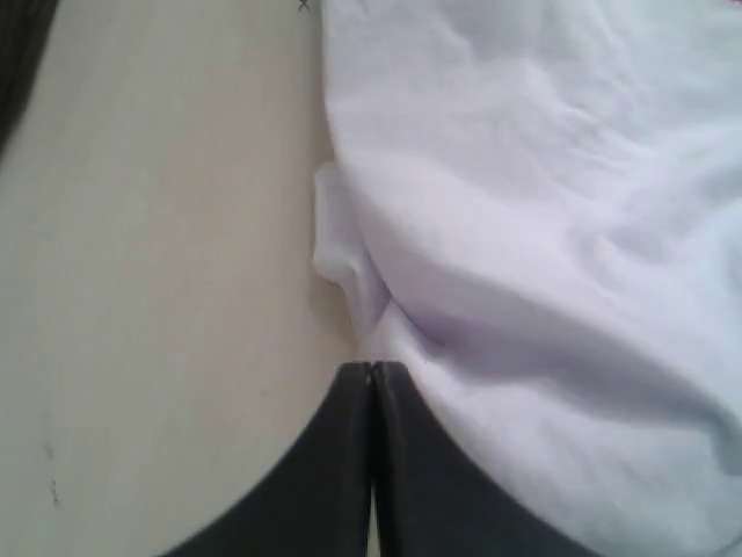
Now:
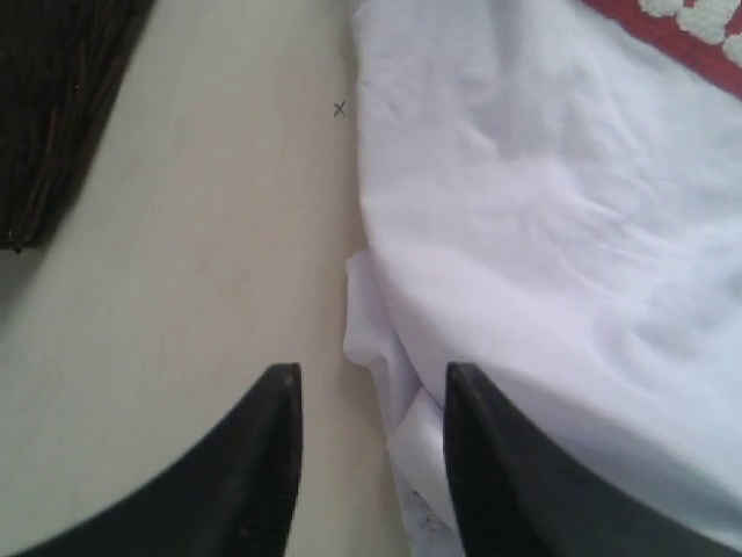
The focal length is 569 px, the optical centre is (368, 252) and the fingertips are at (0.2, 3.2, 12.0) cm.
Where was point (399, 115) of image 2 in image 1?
[368, 11]
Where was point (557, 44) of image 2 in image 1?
out of view
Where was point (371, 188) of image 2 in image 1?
[337, 93]
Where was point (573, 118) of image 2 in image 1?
[552, 16]
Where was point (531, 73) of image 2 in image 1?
out of view
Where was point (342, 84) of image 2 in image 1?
out of view
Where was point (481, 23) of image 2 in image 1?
out of view
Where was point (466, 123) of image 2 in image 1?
[440, 21]
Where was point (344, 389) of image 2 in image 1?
[315, 299]
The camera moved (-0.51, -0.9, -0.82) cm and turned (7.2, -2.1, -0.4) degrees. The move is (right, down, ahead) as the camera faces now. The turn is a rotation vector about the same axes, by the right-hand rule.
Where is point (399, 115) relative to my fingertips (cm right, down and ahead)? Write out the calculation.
In image 1: (368, 11)
Lens distortion: small, but the parallax is too slight for a reliable depth
Depth: about 30.5 cm
Right of the camera = (x - centre x) * depth / focal length = (399 - 368) * 30.5 / 569 = 1.7 cm
Down from the camera = (y - centre y) * depth / focal length = (115 - 252) * 30.5 / 569 = -7.3 cm
From the fingertips = (right, down, depth) - fingertips = (1.7, -7.3, 30.5) - (0.2, 3.2, 12.0) = (1.5, -10.5, 18.5) cm
Between the fingers? no
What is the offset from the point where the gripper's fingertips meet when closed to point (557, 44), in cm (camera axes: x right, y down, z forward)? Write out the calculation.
In image 1: out of view, so can't triangulate
Depth: about 28.4 cm
Right of the camera: about 9.3 cm
Down from the camera: about -10.3 cm
From the fingertips = (right, down, depth) - fingertips = (9.3, -10.3, 28.4) - (0.2, 3.2, 12.0) = (9.1, -13.5, 16.4) cm
Between the fingers? no
